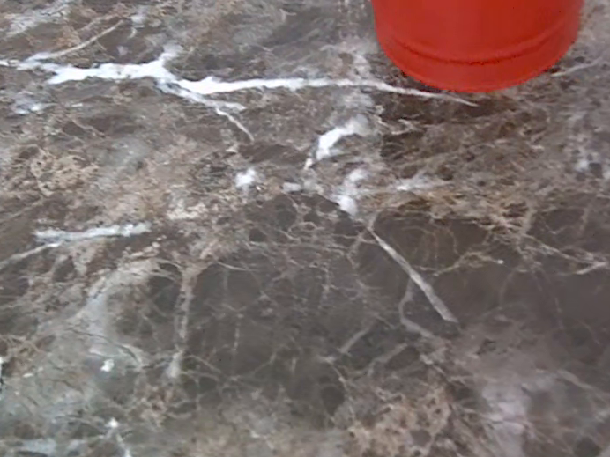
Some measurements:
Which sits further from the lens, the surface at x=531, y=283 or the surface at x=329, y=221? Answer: surface at x=329, y=221
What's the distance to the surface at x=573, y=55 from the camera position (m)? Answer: 0.237
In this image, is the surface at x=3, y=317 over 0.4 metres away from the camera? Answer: No.
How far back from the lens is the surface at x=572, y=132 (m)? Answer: 0.219
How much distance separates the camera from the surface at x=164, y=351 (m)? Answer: 0.214
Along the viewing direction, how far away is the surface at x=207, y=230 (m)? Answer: 0.235
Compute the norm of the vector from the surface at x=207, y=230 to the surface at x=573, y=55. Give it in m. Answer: 0.165
